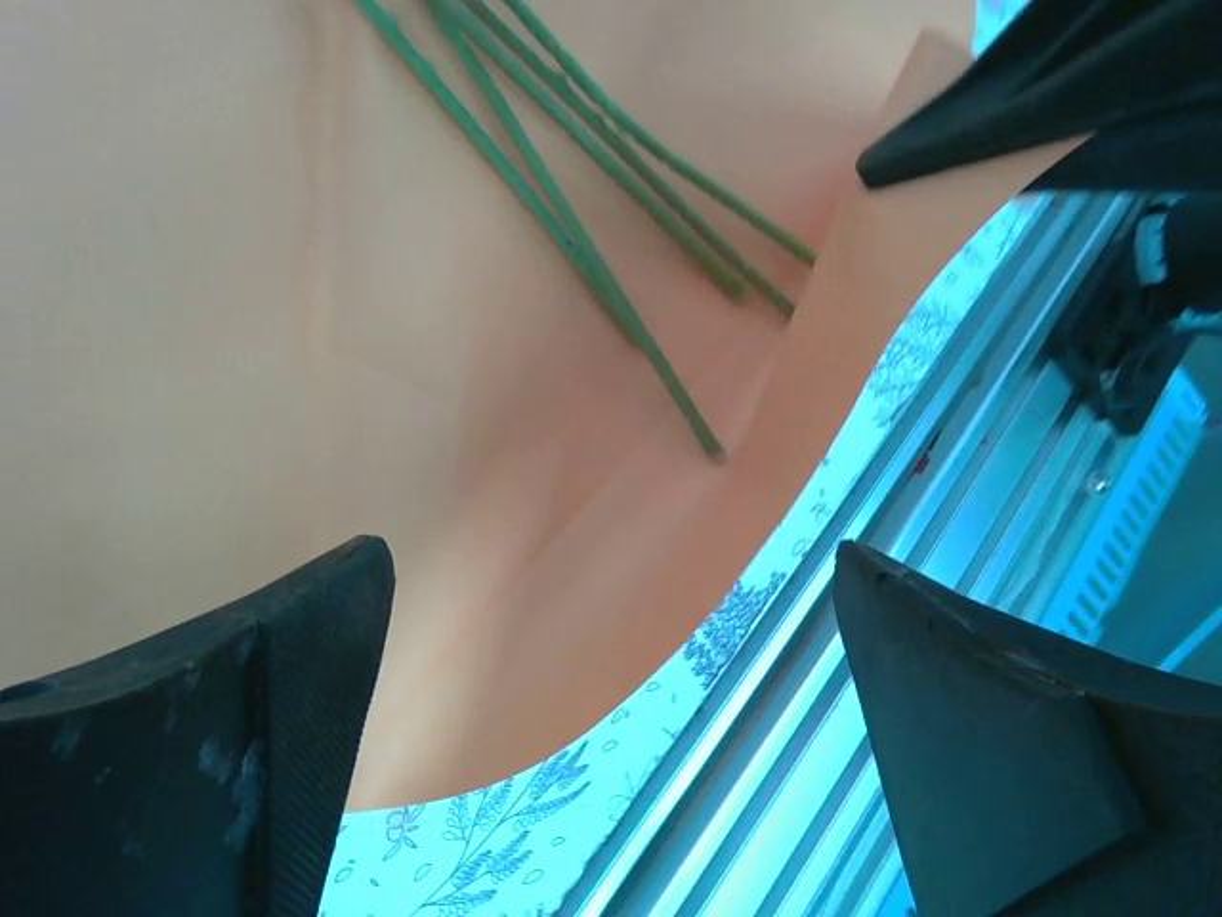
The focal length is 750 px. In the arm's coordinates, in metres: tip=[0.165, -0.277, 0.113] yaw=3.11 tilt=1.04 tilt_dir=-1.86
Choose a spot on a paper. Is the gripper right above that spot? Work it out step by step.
Paper: at (231, 289)
Where the gripper would land: (485, 551)
Gap right in the image ≈ -0.078 m
Gap up in the image ≈ 0.077 m
Image right, in the arm's axes = (cos(yaw), sin(yaw)) = (cos(3.11), sin(3.11)) = (-1.000, 0.032)
Image up, in the arm's axes = (-sin(yaw), cos(yaw)) = (-0.032, -1.000)
Move = gap right × image right + gap up × image up = -0.078 × (-1.000, 0.032) + 0.077 × (-0.032, -1.000) = (0.076, -0.079) m
Goal = tip + move = (0.165, -0.277) + (0.076, -0.079) = (0.241, -0.356) m
Distance to move = √(0.076² + (-0.079)²) = 0.110 m
Lined up (within 0.02 m)? 0.110 ≥ 0.02, so no
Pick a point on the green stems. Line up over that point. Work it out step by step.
Green stems: at (655, 191)
Where the gripper would land: (485, 551)
Gap right in the image ≈ 0.060 m
Gap up in the image ≈ 0.132 m
Image right, in the arm's axes = (cos(yaw), sin(yaw)) = (cos(3.11), sin(3.11)) = (-1.000, 0.032)
Image up, in the arm's axes = (-sin(yaw), cos(yaw)) = (-0.032, -1.000)
Move = gap right × image right + gap up × image up = 0.060 × (-1.000, 0.032) + 0.132 × (-0.032, -1.000) = (-0.064, -0.130) m
Goal = tip + move = (0.165, -0.277) + (-0.064, -0.130) = (0.101, -0.407) m
Distance to move = √((-0.064)² + (-0.130)²) = 0.145 m
Already lined up (within 0.02 m)? 0.145 ≥ 0.02, so no
